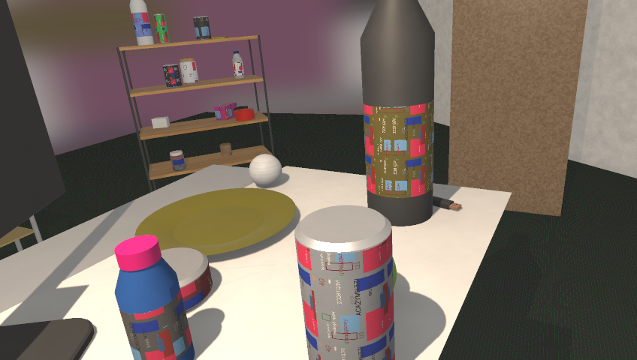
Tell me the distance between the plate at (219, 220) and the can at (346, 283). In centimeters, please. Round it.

I get 37 centimetres.

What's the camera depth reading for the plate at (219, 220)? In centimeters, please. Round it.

59 centimetres from the camera.

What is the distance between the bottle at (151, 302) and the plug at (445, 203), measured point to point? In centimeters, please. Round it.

Around 40 centimetres, point to point.

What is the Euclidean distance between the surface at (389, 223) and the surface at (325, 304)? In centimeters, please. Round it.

I'd say 7 centimetres.

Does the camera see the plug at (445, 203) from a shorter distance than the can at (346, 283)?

No

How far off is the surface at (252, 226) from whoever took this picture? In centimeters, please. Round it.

The surface at (252, 226) sits about 56 centimetres away.

